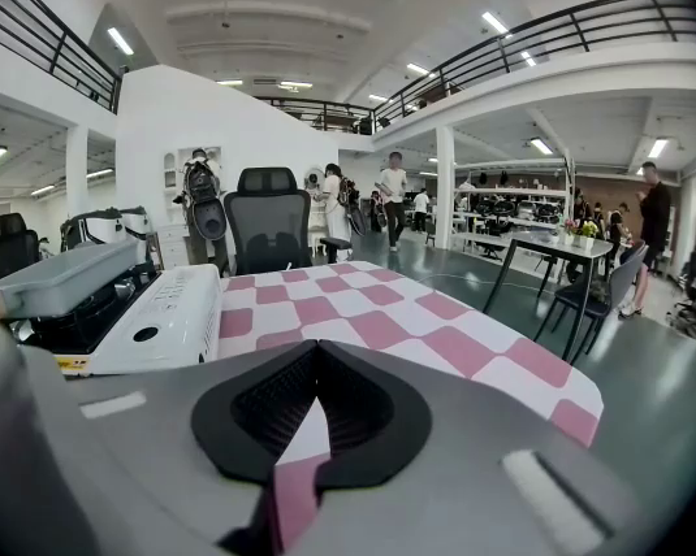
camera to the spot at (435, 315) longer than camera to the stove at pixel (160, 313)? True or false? True.
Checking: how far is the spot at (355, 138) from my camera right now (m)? 4.402 m.
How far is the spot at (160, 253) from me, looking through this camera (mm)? 2053 mm.
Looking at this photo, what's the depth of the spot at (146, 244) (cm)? 195.8 cm.
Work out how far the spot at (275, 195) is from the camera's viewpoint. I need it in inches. 41.7 in.
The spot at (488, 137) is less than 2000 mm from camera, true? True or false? False.
